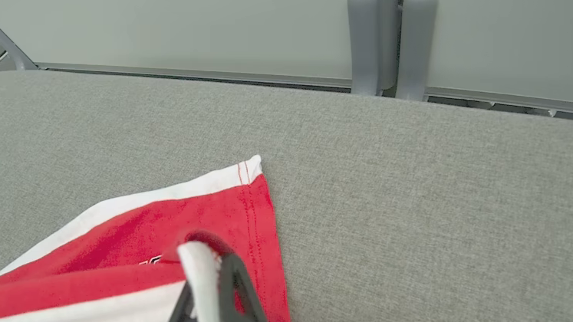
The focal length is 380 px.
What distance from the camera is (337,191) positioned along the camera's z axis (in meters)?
0.249

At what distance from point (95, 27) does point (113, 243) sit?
72.6 centimetres

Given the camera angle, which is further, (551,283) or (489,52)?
(489,52)

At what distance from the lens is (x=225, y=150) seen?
29.0 cm

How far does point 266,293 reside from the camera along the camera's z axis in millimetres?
206

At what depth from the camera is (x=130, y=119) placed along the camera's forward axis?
34.3 cm

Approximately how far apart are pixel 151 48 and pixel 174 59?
5.4cm

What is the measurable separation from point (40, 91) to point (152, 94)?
0.178 metres

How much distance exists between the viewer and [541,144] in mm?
249

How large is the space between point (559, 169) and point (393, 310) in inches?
4.78

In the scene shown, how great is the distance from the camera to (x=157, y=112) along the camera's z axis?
341 mm

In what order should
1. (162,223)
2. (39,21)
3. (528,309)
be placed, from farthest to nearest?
1. (39,21)
2. (162,223)
3. (528,309)

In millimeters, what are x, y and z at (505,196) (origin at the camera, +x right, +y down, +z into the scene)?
(117, 21, 229)

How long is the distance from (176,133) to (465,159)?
207 millimetres

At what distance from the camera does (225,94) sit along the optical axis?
340 mm

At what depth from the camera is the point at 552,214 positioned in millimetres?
217

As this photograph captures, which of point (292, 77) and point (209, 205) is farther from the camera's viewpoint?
point (292, 77)

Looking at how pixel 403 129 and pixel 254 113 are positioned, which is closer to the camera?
pixel 403 129

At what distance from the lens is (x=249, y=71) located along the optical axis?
751 mm

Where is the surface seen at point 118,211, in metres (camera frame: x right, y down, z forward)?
(-0.124, 0.035, 0.262)

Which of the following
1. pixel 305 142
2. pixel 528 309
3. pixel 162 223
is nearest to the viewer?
pixel 528 309

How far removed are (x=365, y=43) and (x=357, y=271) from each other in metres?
0.454

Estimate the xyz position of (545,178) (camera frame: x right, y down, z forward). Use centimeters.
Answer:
(13.8, 1.1, 23.3)
